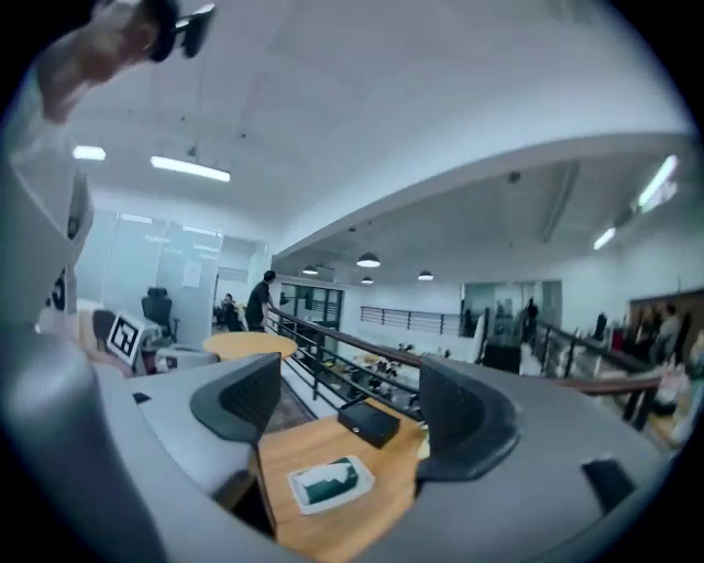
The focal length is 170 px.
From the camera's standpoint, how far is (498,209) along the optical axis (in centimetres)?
296.2

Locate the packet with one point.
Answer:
(327, 485)

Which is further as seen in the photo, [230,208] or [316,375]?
[230,208]

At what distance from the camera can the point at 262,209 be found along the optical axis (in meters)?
3.256

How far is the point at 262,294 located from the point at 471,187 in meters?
4.712

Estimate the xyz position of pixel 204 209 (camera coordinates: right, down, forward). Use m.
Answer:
(-2.847, -1.321, 2.501)

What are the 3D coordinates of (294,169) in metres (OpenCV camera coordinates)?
(-1.104, -2.133, 2.889)

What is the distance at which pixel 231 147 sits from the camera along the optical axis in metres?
2.026

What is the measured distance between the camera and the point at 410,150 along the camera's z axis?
44.06 inches

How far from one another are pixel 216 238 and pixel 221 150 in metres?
1.616

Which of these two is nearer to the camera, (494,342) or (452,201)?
(452,201)

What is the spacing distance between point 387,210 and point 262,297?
2942 millimetres

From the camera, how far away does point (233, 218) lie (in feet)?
9.490

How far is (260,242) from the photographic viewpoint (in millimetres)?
3282

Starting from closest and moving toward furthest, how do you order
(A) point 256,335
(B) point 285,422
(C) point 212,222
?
(B) point 285,422
(A) point 256,335
(C) point 212,222

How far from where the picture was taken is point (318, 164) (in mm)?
2504

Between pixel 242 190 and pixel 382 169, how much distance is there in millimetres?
3147

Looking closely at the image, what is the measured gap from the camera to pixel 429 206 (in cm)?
343.9
